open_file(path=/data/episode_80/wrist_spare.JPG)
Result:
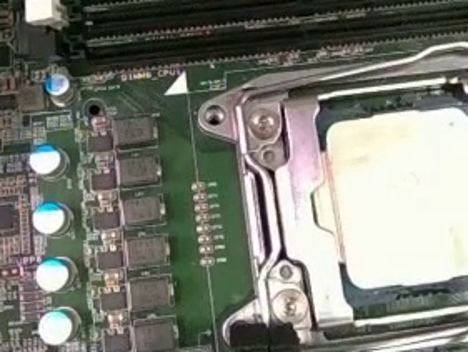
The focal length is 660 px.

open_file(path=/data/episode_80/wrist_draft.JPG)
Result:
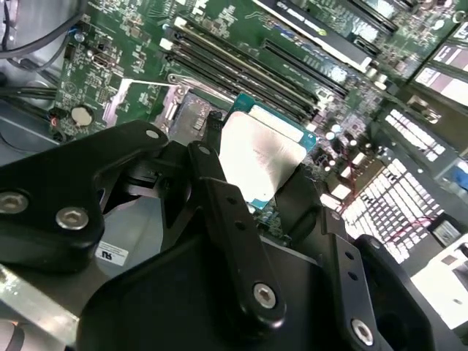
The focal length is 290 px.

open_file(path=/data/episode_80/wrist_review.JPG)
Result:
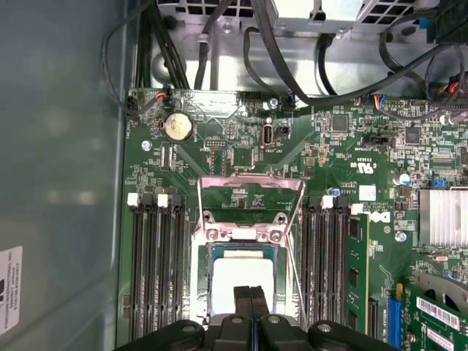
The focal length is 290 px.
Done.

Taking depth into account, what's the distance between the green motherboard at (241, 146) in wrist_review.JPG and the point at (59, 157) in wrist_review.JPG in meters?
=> ~0.123 m
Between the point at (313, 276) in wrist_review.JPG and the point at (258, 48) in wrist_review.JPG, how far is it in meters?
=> ~0.185 m
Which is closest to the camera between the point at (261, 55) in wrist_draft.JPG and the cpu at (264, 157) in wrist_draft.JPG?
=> the cpu at (264, 157) in wrist_draft.JPG
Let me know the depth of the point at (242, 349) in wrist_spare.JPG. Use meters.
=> ~0.145 m
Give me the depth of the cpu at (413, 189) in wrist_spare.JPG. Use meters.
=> ~0.170 m
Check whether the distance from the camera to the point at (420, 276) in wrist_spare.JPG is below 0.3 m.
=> yes
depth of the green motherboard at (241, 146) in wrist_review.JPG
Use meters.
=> ~0.220 m
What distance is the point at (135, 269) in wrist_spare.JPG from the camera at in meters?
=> ~0.170 m
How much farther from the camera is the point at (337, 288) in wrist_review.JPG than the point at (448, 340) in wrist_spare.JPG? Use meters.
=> 0.042 m
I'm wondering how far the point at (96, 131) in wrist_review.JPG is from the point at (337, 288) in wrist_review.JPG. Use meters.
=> ~0.198 m
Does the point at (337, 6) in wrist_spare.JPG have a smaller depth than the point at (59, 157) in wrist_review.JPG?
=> no
